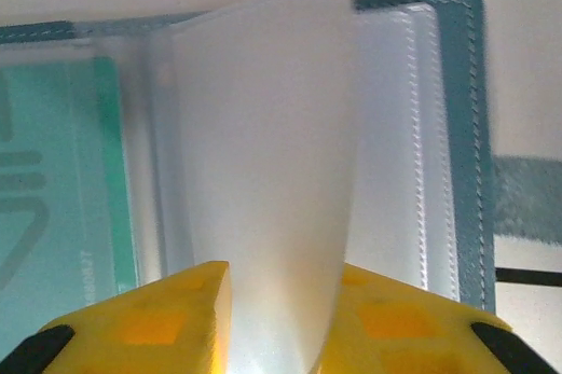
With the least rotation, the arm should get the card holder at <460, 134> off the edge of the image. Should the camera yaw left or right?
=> left
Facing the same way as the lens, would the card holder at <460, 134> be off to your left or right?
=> right
